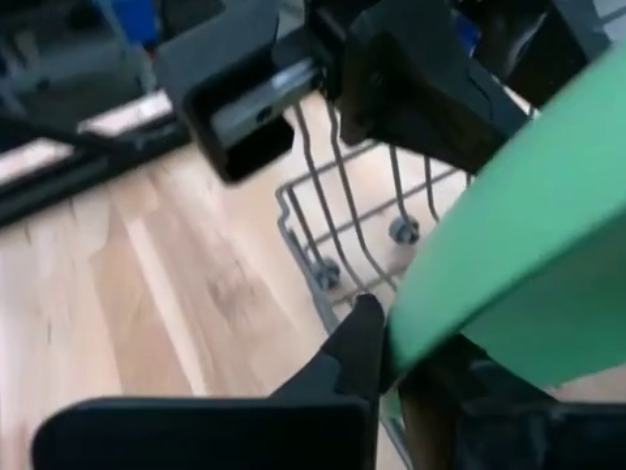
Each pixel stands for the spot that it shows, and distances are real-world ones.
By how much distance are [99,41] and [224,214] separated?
2304 millimetres

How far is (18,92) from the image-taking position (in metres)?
2.19

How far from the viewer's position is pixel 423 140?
0.469 feet

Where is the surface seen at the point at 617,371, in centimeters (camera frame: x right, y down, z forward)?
(20.4, 9.2, 26.5)

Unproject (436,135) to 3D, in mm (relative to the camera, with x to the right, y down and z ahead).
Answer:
(41, -33, 137)

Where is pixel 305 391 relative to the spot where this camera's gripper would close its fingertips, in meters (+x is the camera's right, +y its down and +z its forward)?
(-0.021, 0.003, -0.049)

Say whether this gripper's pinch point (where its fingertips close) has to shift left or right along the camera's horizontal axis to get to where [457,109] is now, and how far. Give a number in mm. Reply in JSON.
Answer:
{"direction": "right", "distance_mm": 23}

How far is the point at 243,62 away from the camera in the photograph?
112 millimetres

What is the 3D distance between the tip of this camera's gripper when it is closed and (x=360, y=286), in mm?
250

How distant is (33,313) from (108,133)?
0.23 meters

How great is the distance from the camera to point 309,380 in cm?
6.2

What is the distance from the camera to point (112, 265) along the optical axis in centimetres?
43.6

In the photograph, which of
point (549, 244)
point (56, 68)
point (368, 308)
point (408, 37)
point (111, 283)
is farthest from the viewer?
point (56, 68)

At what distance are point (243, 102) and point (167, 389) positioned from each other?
27.4 centimetres

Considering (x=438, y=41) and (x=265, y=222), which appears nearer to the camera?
(x=438, y=41)

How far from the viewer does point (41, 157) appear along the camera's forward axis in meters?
0.60

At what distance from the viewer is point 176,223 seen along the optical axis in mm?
462

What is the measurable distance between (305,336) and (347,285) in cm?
5.8

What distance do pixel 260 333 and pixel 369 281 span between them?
10.1 cm

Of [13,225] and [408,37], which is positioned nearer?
[408,37]

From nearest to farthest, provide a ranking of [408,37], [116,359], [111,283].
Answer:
[408,37] < [116,359] < [111,283]

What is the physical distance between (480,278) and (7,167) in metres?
0.70

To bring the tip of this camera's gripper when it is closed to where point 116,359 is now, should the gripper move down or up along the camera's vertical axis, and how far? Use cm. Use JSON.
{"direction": "down", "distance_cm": 8.3}

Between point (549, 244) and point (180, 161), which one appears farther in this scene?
point (180, 161)

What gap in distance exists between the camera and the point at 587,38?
0.13 metres

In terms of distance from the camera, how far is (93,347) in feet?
1.21

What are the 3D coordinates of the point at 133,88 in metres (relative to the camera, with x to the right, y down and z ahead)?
(-1.039, -0.855, 2.537)
